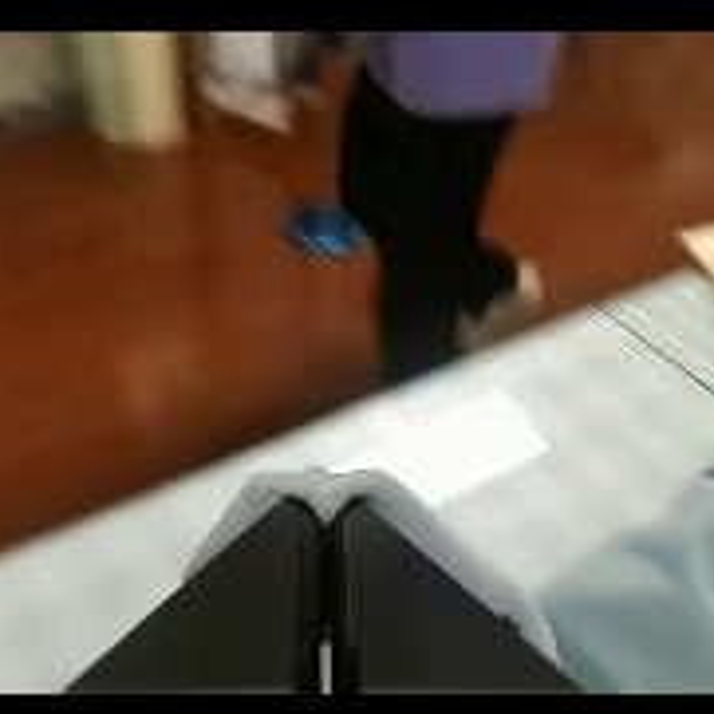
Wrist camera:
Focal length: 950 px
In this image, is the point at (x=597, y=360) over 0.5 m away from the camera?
Yes
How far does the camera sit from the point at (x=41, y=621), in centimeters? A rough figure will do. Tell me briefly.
In this image, the depth of the point at (x=41, y=621) is roughly 80 cm.
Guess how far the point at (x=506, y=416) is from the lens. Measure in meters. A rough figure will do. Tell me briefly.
The depth of the point at (x=506, y=416) is 1.04 m.
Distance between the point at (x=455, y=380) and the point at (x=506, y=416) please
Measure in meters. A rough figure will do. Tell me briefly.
The point at (x=506, y=416) lies at a distance from the point at (x=455, y=380) of about 0.08 m.
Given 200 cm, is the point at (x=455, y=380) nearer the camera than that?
Yes
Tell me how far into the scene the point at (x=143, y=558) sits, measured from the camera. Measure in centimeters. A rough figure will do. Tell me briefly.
Along the camera's viewing axis, the point at (x=143, y=558) is 86 cm out.
